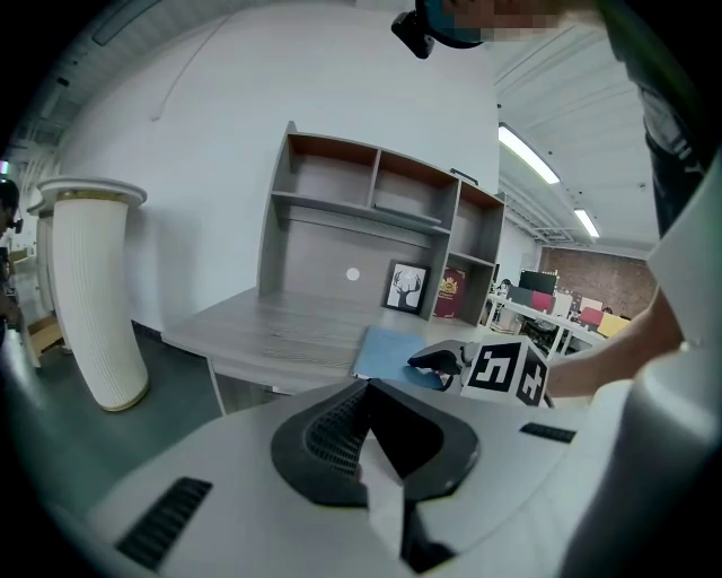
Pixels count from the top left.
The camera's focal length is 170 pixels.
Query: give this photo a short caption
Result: grippers at a grey desk
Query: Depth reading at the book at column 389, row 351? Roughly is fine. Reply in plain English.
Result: From the viewpoint of this photo, the book at column 389, row 351 is 34 centimetres away.
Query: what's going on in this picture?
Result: a gripper camera looks out over a grey desk with a shelf hutch against a white wall, with a second gripper reaching in near a blue book or folder.
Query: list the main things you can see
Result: desk with shelves, framed picture, blue book or folder, dark red book, white column, grippers
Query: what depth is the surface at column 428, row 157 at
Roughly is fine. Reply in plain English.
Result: Seen from the camera, the surface at column 428, row 157 lies at a depth of 59 centimetres.
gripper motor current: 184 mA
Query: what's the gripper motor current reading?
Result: the gripper motor current is 184 mA.
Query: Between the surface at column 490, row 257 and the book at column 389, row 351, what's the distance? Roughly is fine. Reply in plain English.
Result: The distance separating the surface at column 490, row 257 and the book at column 389, row 351 is roughly 63 centimetres.
